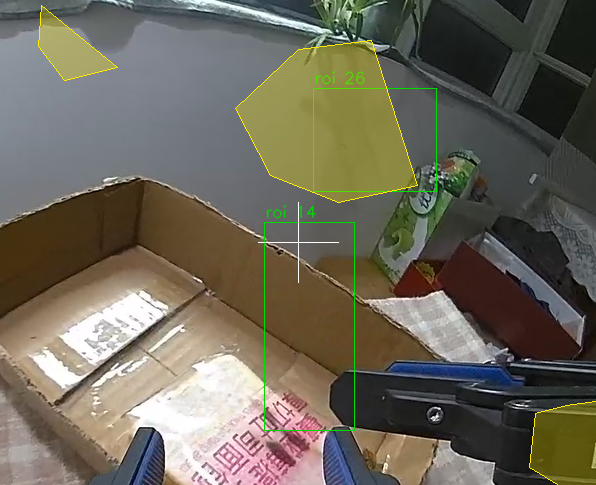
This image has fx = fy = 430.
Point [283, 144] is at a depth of 27.3 inches.
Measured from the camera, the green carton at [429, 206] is 32.8 inches away.
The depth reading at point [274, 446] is 6.8 inches.
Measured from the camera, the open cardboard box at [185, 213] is 11.7 inches away.
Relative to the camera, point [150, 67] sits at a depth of 20.7 inches.
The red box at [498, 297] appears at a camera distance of 28.5 inches.
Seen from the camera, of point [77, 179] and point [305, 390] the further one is point [77, 179].
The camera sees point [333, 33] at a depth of 21.5 inches.
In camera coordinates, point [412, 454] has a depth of 7.5 inches.
